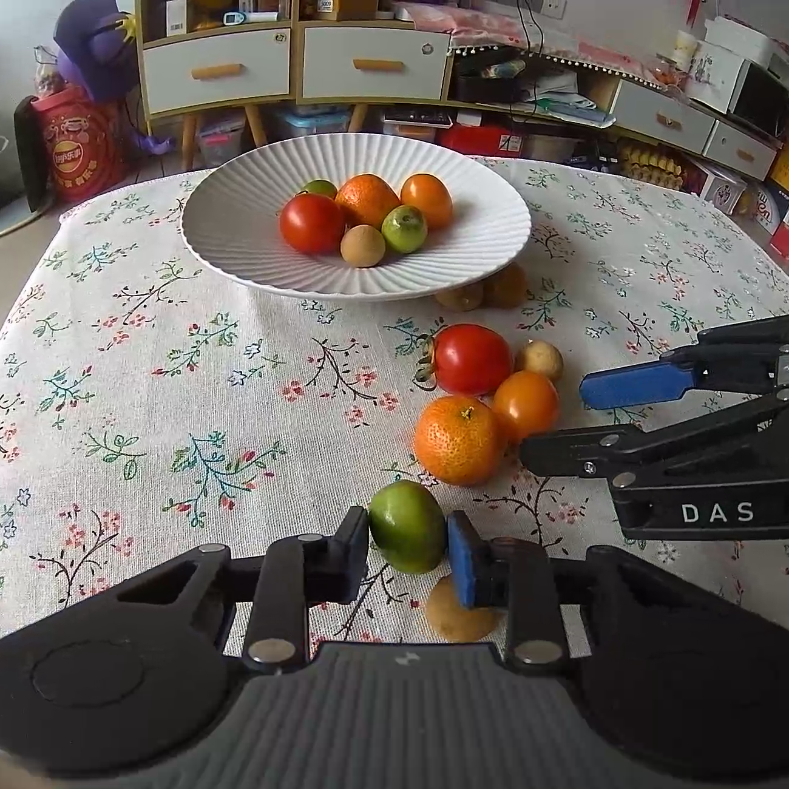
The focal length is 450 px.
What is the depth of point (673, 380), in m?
0.165
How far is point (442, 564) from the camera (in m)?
0.162
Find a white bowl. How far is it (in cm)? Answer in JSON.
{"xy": [238, 243], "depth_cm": 22.7}
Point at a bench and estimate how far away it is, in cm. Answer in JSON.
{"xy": [117, 377], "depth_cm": 19.9}
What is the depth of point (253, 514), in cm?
16.8
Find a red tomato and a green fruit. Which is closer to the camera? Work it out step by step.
Red tomato: at (472, 358), depth ≈ 19.2 cm
Green fruit: at (408, 527), depth ≈ 14.3 cm
Compare the depths: 14.3 < 19.2
Closer to the camera: green fruit
